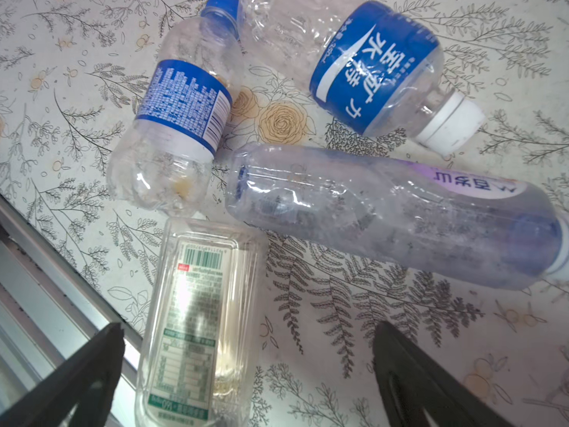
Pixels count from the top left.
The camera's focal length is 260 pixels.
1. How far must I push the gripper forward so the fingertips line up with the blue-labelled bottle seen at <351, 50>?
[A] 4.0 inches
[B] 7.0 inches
A
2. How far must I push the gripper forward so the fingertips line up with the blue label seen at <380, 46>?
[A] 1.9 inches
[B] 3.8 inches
B
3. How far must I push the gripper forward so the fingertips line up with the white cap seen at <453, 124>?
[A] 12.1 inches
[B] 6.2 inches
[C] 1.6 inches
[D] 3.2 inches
D
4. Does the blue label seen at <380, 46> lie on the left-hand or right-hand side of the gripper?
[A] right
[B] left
A
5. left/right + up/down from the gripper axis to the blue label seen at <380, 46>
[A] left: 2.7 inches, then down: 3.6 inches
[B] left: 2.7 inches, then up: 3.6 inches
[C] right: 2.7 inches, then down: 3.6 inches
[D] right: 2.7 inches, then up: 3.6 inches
D
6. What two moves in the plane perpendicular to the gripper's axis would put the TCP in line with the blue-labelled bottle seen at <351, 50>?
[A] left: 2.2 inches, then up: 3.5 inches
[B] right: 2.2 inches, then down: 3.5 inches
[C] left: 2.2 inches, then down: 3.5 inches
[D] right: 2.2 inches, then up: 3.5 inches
D
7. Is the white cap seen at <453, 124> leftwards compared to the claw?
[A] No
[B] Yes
A
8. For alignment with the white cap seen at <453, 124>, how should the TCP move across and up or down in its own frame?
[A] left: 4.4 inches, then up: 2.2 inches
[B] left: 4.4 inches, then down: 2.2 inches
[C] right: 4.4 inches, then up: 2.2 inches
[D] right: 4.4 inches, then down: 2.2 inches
C
